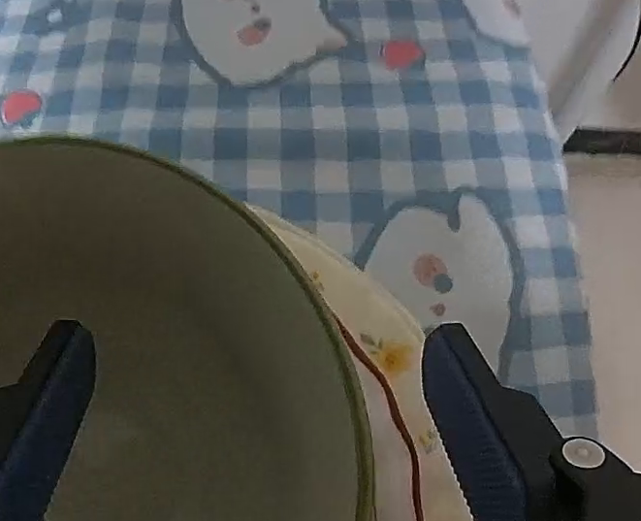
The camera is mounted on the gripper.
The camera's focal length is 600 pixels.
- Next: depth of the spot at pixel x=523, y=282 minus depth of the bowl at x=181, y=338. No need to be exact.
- 12 cm
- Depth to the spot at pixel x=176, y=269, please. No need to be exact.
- 12 cm
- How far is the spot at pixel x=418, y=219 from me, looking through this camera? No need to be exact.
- 25 cm
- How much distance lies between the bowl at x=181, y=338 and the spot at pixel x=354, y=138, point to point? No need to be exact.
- 16 cm
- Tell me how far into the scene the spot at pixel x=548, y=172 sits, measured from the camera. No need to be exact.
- 26 cm
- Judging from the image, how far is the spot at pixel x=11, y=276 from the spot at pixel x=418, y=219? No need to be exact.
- 17 cm
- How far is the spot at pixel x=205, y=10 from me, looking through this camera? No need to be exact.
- 29 cm
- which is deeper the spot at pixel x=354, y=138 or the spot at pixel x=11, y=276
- The spot at pixel x=354, y=138
